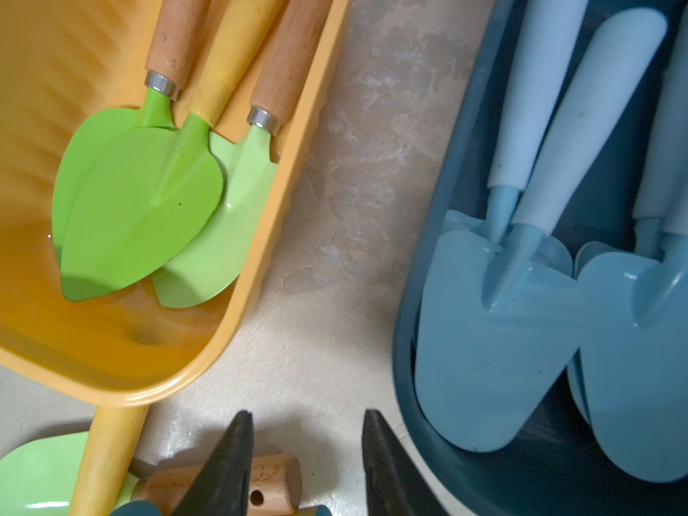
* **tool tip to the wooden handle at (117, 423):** 0.113 meters
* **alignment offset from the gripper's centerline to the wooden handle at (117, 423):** left by 0.096 meters and down by 0.046 meters
